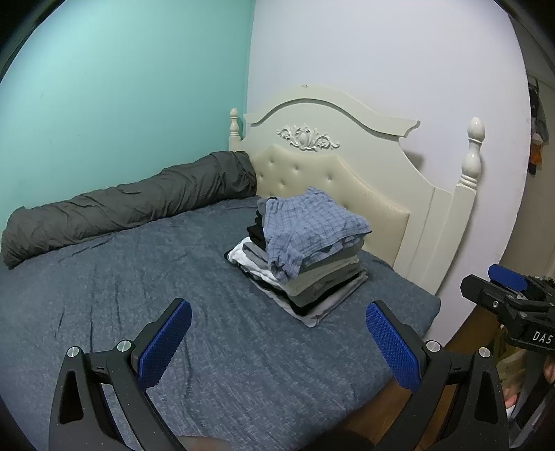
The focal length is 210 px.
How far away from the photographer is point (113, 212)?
0.869 m

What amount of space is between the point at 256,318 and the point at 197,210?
2.636 feet

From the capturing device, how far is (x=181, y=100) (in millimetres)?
1068

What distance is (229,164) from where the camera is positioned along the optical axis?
3.802ft

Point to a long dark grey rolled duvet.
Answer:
(122,204)

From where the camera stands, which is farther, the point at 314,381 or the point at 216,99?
the point at 216,99

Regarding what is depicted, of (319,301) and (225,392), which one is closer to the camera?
(225,392)

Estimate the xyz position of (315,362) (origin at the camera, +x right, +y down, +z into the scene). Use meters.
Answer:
(0.083, 0.288, 0.403)

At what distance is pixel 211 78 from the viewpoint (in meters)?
1.099

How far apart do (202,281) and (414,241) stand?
0.725 m

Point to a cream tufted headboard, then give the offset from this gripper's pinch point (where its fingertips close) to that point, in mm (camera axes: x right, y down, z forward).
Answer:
(347, 179), offset (261, -234, 618)

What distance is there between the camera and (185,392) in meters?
0.316

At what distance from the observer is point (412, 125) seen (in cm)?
48.0

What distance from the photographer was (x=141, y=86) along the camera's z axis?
857 mm

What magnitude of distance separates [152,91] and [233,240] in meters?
1.087

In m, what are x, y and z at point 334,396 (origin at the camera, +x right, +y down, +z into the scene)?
(0.112, 0.328, 0.319)

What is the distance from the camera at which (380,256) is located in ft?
2.362

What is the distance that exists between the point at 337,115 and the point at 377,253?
1.790ft

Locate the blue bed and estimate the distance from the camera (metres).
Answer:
[138, 277], 0.630 metres

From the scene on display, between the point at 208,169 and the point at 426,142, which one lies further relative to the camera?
the point at 208,169
